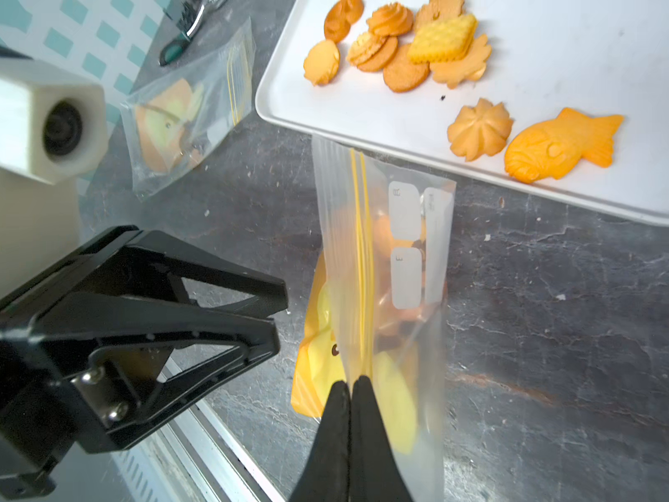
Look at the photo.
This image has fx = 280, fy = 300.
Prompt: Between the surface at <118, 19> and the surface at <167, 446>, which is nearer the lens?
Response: Closer: the surface at <167, 446>

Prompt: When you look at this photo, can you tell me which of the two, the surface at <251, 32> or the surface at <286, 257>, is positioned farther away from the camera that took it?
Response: Farther: the surface at <251, 32>

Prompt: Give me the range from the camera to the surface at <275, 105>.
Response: That's 31.9 centimeters.

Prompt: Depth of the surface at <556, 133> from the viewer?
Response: That's 16.7 centimeters.

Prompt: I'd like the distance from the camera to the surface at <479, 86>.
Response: Roughly 21.1 centimeters from the viewpoint.

